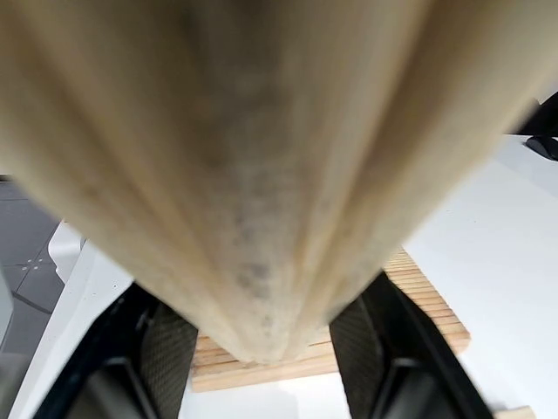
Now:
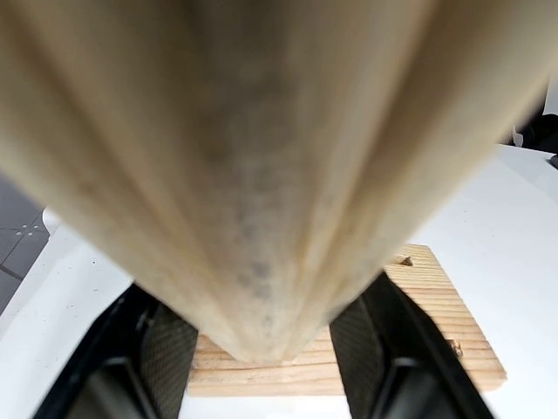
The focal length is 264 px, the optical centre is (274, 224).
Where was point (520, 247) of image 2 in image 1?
[489, 239]
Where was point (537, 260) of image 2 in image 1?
[505, 250]
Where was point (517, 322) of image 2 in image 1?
[489, 306]
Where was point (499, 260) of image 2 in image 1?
[470, 253]
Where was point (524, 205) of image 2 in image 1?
[491, 201]
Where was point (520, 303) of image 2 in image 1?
[491, 289]
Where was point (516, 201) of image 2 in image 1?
[484, 197]
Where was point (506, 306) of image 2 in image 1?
[479, 293]
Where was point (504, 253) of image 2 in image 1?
[475, 246]
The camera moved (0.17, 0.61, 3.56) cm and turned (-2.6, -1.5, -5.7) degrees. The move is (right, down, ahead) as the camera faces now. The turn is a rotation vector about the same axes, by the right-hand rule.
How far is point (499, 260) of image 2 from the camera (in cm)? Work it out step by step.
Same point in image 1: (470, 253)
Lens distortion: small
With the camera's turn undone = (470, 253) rotated by (2.6, 1.5, 5.7) degrees = (476, 261)
Shift in x = 476 − 499 = -23 px
Pixels from centre = 476 − 274 = 202 px
Depth = (focal length × move right − pixels from centre × move ahead) ÷ shift = (264 × 0.17 − 202 × 3.56) ÷ (-23) = (44.88 − 719.12) ÷ (-23) = -674.24 ÷ (-23) = 29.3 cm
